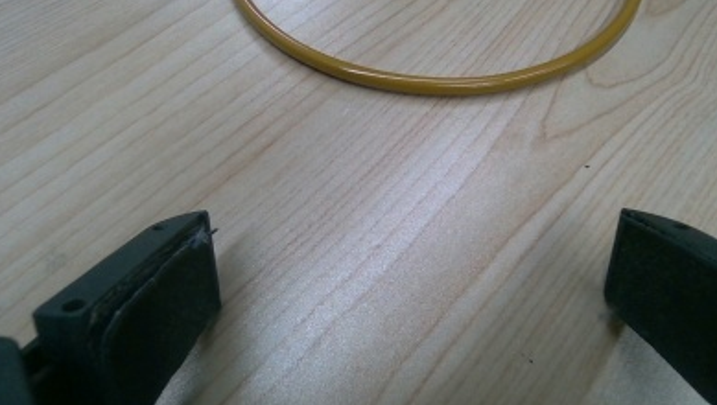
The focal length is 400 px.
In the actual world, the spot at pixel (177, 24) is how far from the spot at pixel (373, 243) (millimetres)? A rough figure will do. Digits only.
105
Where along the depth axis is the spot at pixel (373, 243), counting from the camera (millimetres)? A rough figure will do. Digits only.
102
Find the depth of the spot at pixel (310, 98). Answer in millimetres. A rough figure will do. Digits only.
123
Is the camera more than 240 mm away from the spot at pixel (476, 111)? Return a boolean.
false
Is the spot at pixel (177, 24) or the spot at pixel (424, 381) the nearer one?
spot at pixel (424, 381)
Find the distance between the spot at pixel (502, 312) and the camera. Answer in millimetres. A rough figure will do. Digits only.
93
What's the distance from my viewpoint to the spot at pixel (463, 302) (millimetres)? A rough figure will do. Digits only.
94
